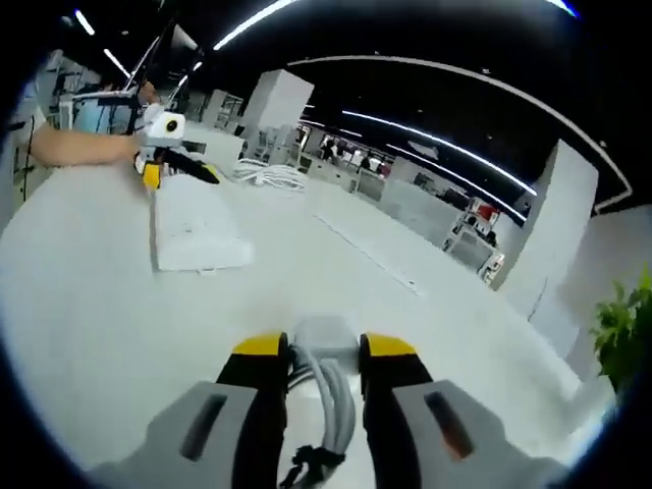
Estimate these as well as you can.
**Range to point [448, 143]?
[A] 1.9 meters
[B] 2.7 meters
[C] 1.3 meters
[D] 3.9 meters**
D

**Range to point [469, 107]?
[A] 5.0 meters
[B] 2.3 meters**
B

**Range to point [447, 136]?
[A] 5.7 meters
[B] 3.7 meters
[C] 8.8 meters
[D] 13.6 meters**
B

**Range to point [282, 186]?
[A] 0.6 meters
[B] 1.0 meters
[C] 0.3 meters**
A

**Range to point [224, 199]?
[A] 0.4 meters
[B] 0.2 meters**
A

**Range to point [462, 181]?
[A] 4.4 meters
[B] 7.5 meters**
A

